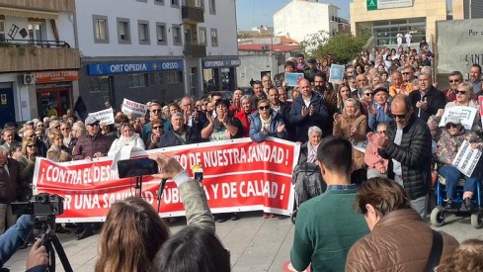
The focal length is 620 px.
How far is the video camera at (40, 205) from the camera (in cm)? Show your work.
Edges: (11, 205), (63, 205)
True span ≈ 32.5 cm
Span in the image = 63 - 11 = 52 px
Distance from the camera = focal length × true span / span in the image = 620 × 32.5 / 52 = 387.5 cm
